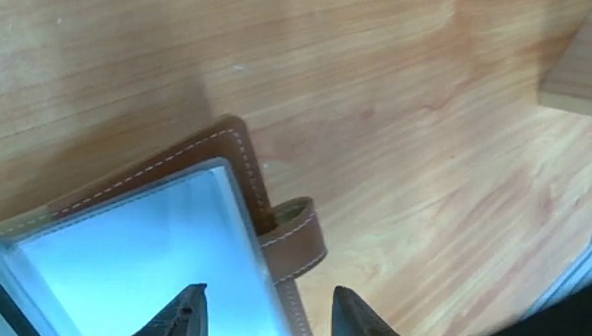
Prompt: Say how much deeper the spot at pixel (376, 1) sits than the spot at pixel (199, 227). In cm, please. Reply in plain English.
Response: Along the viewing axis, the spot at pixel (376, 1) lies beyond the spot at pixel (199, 227) by 8.6 cm.

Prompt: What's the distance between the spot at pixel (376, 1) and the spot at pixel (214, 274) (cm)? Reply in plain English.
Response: A string stretched from the spot at pixel (376, 1) to the spot at pixel (214, 274) would measure 13.8 cm.

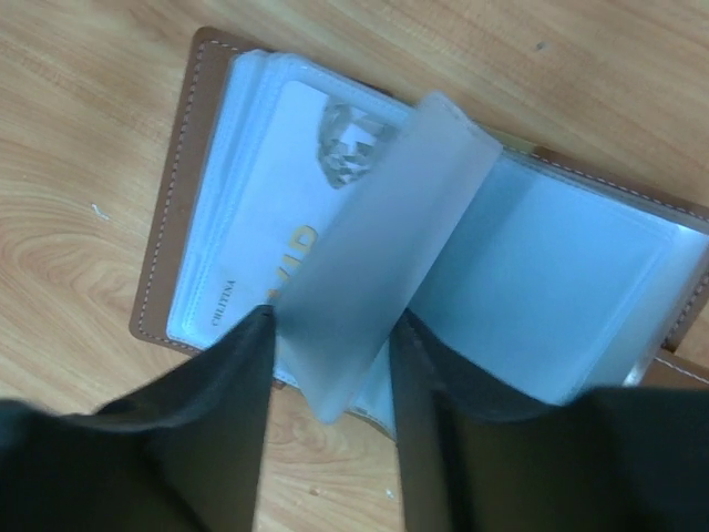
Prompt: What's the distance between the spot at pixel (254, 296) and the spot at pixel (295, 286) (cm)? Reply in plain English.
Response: A string stretched from the spot at pixel (254, 296) to the spot at pixel (295, 286) would measure 1.5 cm.

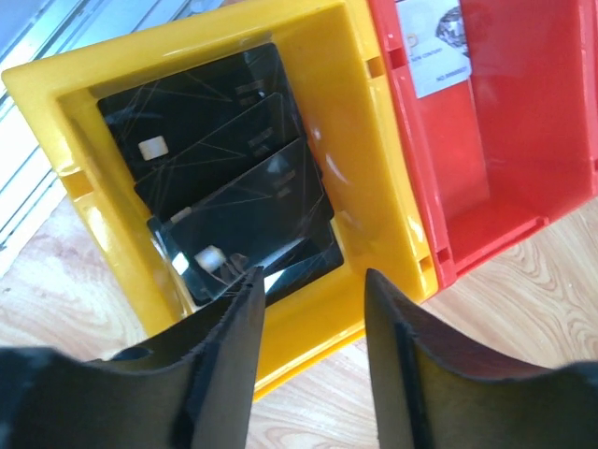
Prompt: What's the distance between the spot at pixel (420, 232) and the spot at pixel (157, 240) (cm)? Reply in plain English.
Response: A string stretched from the spot at pixel (420, 232) to the spot at pixel (157, 240) would measure 12.6 cm.

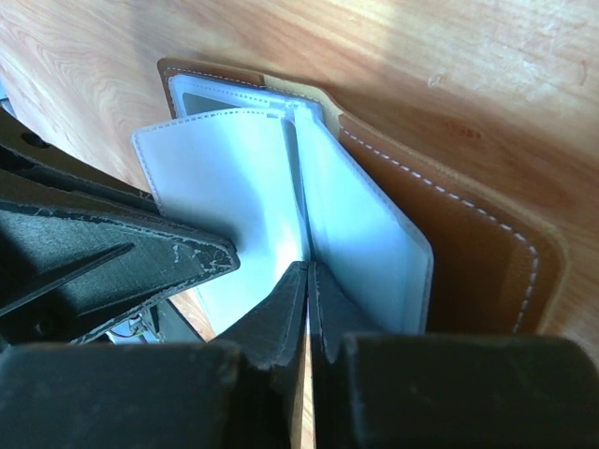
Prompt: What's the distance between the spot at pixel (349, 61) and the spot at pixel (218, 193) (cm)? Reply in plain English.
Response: A string stretched from the spot at pixel (349, 61) to the spot at pixel (218, 193) would measure 6.3 cm.

